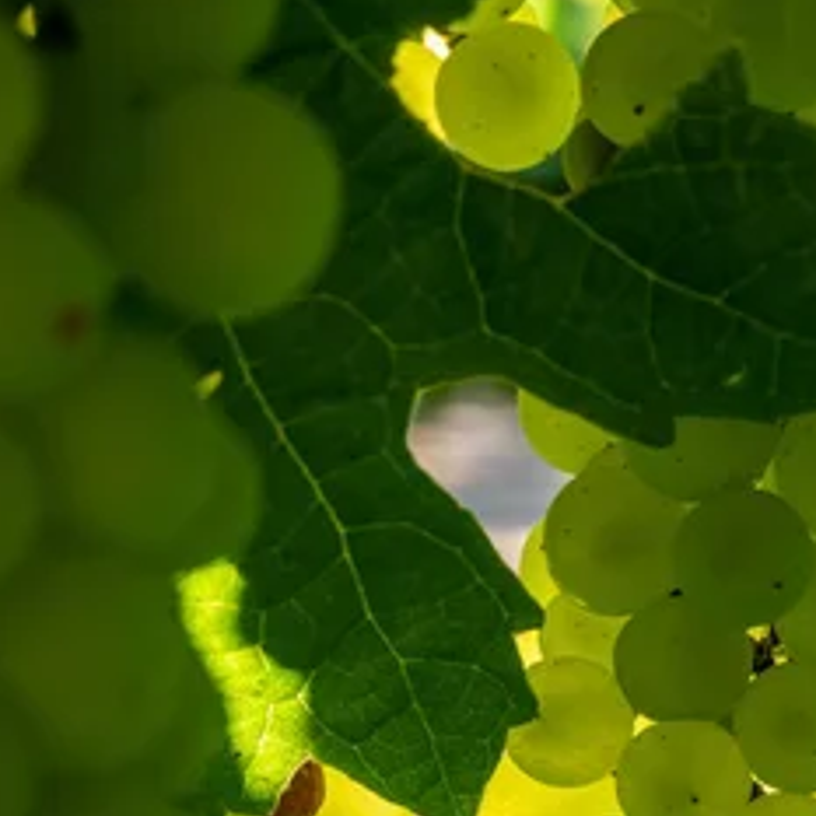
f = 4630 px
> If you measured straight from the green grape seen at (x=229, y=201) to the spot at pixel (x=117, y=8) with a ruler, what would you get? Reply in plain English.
Around 1.5 cm, point to point.
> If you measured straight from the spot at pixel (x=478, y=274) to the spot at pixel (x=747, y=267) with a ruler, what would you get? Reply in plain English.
Around 2.8 cm, point to point.
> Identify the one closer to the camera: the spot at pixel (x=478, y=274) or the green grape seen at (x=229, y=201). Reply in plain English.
It's the green grape seen at (x=229, y=201).
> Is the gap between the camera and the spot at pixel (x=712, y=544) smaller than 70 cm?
yep
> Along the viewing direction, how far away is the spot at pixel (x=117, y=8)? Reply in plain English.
Close to 30.9 cm.
